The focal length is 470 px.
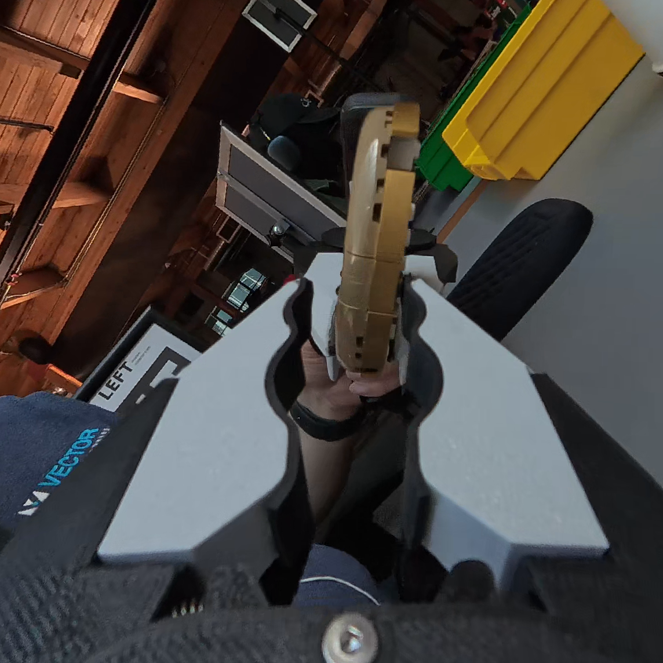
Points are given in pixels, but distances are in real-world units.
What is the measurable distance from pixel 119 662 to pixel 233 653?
12mm

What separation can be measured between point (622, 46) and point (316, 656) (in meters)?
0.548

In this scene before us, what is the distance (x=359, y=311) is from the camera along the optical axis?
13.8 centimetres

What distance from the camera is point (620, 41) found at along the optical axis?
413 millimetres

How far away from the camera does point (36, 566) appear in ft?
0.213

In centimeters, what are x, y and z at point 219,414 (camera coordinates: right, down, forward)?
(-2.0, 1.5, 8.7)

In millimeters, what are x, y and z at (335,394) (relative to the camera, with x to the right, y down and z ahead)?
(5, 45, 340)

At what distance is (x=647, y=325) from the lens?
0.199 metres

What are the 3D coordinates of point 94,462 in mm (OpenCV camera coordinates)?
(-38, 21, 79)

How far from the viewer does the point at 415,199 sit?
1196 mm

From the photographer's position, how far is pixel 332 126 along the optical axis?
50.82 inches

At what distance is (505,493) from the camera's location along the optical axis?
0.070 metres

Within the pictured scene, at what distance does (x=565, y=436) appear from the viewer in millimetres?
78

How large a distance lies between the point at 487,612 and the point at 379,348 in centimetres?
9.5

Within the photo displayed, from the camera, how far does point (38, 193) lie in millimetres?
3930
